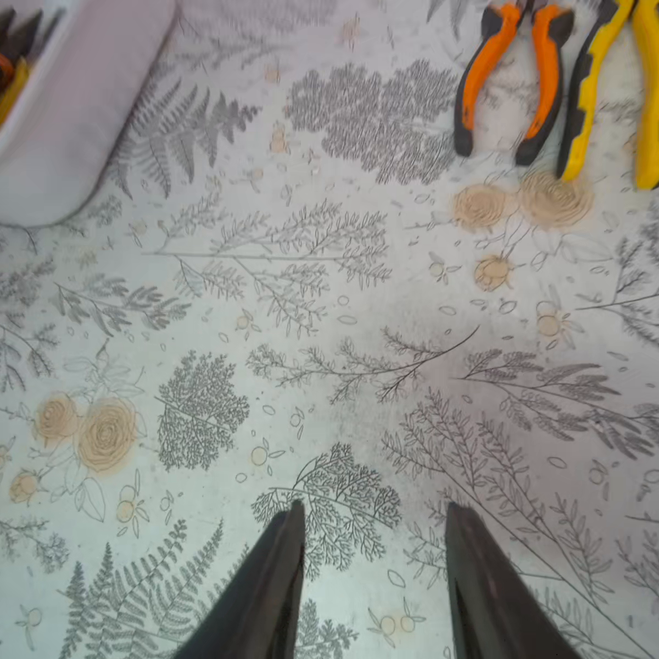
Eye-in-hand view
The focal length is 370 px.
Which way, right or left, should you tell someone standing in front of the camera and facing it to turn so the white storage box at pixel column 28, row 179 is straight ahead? Right.
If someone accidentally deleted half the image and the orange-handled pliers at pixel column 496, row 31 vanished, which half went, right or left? Right.
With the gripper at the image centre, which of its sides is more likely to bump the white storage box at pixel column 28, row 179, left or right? Left.
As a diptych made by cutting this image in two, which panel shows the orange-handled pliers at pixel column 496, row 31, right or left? Right.
